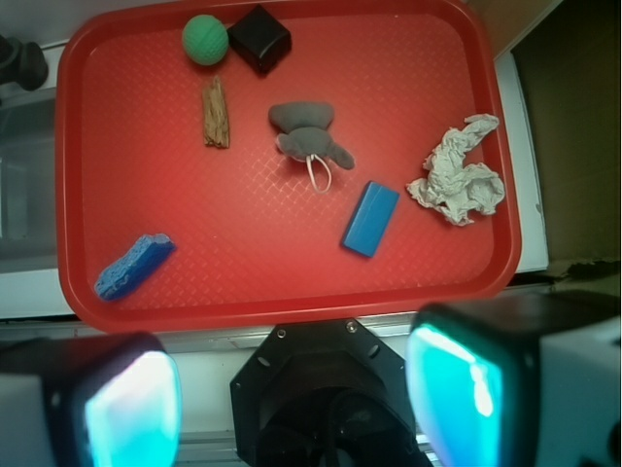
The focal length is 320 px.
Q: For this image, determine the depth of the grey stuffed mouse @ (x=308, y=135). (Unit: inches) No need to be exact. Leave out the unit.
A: 10
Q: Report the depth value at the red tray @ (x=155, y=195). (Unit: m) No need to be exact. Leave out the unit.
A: 0.28
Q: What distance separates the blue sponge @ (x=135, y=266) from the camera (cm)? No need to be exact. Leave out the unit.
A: 27
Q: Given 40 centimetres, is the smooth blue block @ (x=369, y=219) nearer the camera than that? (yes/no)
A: yes
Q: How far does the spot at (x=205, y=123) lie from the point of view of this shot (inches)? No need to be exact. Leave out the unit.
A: 11
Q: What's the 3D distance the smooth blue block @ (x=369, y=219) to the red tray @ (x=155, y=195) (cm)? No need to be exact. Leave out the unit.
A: 19
